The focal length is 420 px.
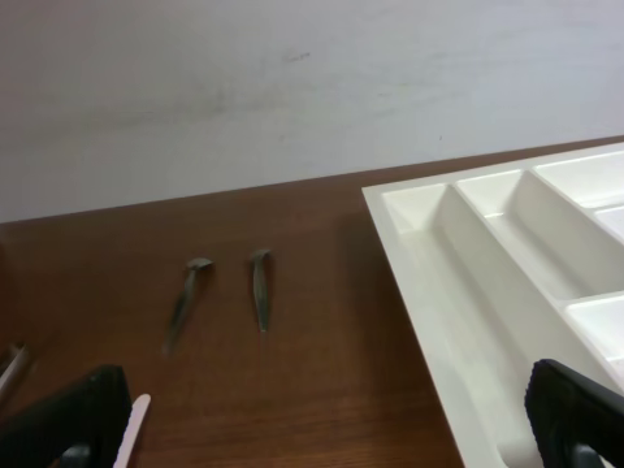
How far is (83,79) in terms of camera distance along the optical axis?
579 millimetres

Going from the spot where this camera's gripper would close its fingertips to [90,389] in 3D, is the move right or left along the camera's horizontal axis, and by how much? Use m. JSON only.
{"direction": "left", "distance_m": 0.046}

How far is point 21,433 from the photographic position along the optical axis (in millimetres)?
66

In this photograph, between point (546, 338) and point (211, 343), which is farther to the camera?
point (211, 343)

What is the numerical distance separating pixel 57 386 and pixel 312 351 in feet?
0.690

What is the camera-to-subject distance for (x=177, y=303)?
0.419 m

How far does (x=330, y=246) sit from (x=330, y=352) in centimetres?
15.5

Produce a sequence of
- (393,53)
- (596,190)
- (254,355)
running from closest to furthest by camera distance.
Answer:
(254,355) < (596,190) < (393,53)

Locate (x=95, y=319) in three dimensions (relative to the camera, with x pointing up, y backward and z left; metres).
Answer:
(-0.083, -0.421, 0.211)

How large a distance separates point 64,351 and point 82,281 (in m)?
0.122

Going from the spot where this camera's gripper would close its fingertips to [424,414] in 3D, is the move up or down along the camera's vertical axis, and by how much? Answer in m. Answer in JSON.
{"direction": "down", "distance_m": 0.083}

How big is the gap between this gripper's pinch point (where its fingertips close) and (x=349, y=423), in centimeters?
20.1

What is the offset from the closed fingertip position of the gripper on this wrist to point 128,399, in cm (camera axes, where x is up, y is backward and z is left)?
(-0.4, -0.4, 4.6)

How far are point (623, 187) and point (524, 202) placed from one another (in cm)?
11.9

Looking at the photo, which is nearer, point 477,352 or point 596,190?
point 477,352

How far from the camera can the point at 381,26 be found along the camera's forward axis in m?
0.532

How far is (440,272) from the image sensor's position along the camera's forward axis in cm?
39.7

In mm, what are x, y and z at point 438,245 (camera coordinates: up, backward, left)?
(-12, -435, -133)

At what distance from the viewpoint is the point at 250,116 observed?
59.5cm

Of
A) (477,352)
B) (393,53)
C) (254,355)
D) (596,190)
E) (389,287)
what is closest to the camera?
(477,352)

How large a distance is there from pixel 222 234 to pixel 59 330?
0.198 metres

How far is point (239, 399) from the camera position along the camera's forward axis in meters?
0.307

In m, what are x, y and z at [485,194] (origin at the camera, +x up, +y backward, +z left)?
(0.043, -0.445, -0.187)

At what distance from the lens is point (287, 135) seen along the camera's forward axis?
606mm

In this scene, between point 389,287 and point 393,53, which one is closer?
point 389,287

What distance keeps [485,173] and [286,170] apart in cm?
29.4

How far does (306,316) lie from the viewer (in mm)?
372
